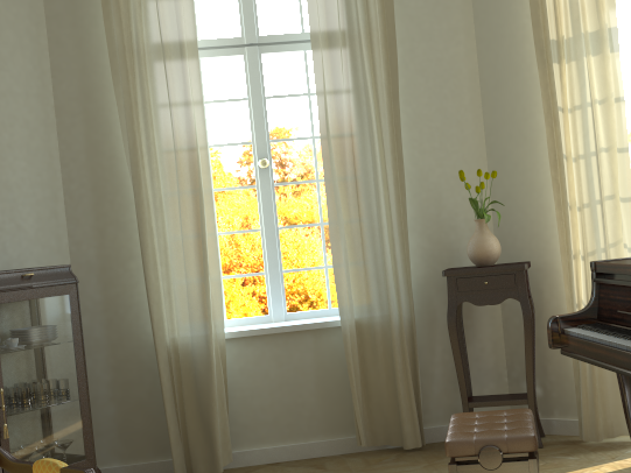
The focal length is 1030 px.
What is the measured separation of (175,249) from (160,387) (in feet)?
2.89

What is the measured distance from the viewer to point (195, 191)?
6285 millimetres

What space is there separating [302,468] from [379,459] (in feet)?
1.56

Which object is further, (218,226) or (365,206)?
(218,226)

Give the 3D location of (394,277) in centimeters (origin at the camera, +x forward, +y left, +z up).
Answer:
(645, -50, -26)

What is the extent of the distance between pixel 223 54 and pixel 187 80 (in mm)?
640

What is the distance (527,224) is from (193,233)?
2.11m

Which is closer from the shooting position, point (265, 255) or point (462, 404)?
point (462, 404)

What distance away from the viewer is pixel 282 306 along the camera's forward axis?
6868mm

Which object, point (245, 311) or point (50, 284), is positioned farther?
point (245, 311)

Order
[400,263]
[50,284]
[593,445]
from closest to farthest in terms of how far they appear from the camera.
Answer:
[50,284] < [593,445] < [400,263]

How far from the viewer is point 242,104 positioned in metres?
6.88

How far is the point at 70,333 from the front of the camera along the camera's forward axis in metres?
5.77

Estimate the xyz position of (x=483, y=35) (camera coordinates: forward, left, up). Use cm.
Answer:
(665, -109, 130)

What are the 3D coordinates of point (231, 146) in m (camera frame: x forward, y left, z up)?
(6.87, 0.55, 0.60)

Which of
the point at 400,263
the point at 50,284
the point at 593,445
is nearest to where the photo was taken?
the point at 50,284

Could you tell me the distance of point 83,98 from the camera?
6.48 m

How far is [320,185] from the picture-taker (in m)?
6.93

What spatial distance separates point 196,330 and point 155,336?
0.25 m

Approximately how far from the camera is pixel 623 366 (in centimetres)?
415

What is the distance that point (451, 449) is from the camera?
4.04 m

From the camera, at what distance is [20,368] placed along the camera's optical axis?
5.51 meters

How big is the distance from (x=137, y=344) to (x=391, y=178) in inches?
74.5
